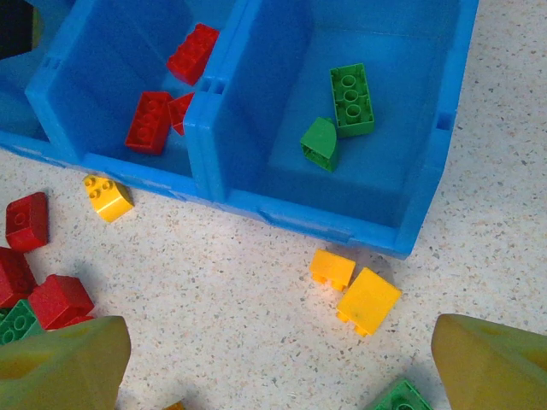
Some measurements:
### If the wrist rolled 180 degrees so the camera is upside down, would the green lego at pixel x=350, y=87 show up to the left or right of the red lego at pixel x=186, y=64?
left

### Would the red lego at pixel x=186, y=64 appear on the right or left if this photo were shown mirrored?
right

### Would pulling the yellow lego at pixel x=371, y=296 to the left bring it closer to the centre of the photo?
yes

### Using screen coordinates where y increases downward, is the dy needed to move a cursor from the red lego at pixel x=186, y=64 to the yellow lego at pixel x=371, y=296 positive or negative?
positive

